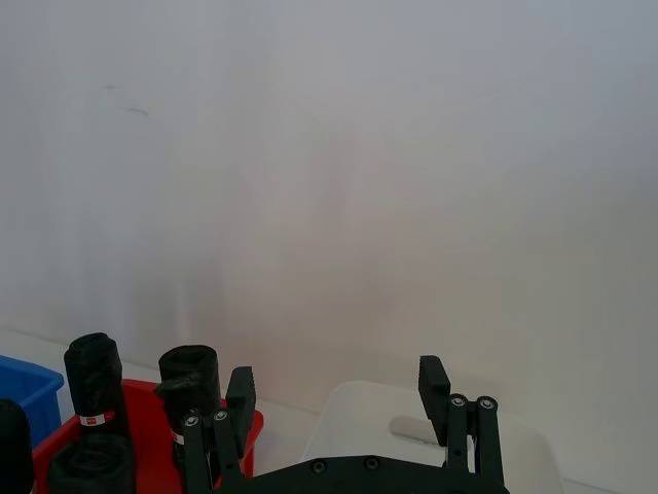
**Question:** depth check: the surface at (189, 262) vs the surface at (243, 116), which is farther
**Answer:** surface at (189, 262)

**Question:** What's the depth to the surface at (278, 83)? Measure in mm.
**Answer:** 397

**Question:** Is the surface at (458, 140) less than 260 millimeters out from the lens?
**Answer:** no

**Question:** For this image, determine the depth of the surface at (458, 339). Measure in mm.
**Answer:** 430

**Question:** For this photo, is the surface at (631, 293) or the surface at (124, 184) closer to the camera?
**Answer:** surface at (631, 293)

